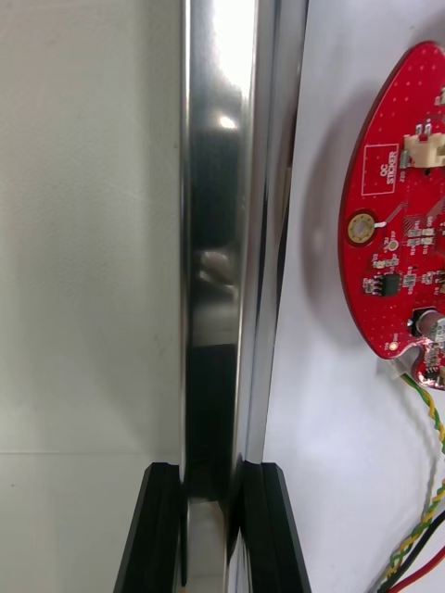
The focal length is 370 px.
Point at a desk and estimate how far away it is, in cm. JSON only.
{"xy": [82, 233], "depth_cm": 8.8}
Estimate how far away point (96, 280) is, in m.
0.093
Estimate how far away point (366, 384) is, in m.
0.103
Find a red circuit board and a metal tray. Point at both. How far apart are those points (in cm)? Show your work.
Red circuit board: at (399, 233), depth ≈ 7.6 cm
Metal tray: at (217, 233), depth ≈ 6.3 cm
Gap across the image ≈ 3.8 cm
Depth gap = 7.6 − 6.3 = 1.3 cm
Total distance = √(gap across the image² + depth gap²) = √(3.8² + 1.3²) = 4.0 cm
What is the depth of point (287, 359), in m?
0.099
